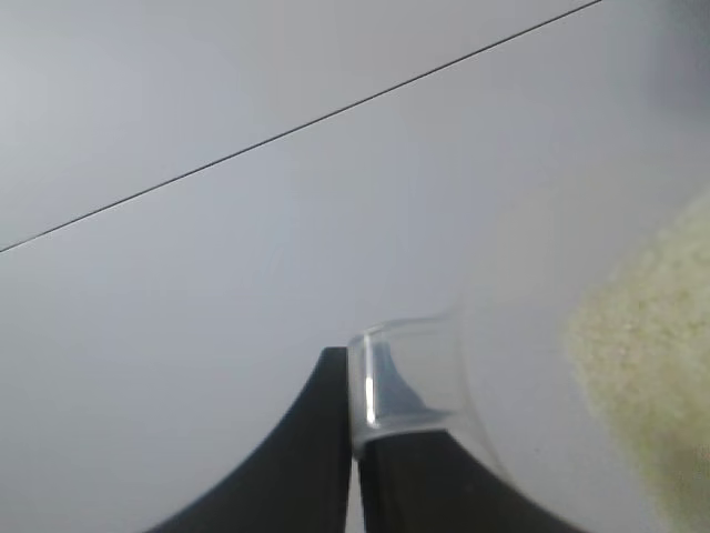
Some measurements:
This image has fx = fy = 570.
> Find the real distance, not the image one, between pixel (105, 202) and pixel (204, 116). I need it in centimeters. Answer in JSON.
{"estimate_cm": 9.8}
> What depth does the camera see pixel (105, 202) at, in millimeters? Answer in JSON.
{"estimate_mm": 426}
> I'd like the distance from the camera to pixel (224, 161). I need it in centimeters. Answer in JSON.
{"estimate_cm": 43.2}
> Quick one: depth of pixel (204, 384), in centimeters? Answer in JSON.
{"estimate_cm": 39.6}
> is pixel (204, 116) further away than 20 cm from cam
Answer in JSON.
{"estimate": true}
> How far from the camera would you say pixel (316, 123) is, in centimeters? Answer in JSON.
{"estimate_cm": 44.1}
